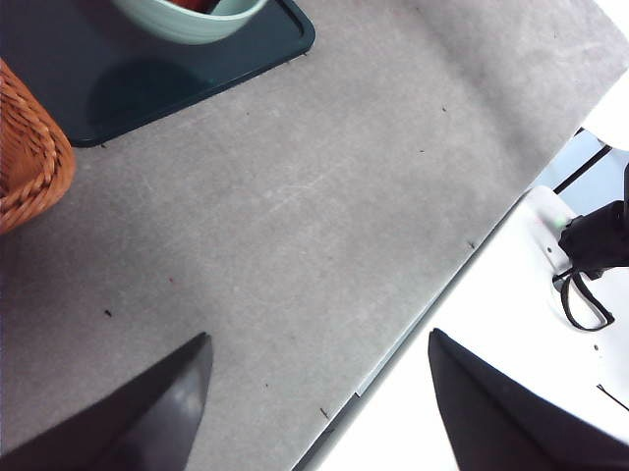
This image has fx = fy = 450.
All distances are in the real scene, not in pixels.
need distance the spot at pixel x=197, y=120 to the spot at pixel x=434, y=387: 30.9 centimeters
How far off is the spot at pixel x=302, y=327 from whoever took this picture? 33.2 centimeters
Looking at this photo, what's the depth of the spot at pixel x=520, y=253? 45.7 centimeters
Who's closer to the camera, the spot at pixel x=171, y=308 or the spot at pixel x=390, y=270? the spot at pixel x=171, y=308
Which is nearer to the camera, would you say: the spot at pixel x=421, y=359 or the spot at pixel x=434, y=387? the spot at pixel x=434, y=387
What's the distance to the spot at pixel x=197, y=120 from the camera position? 36.2 centimeters
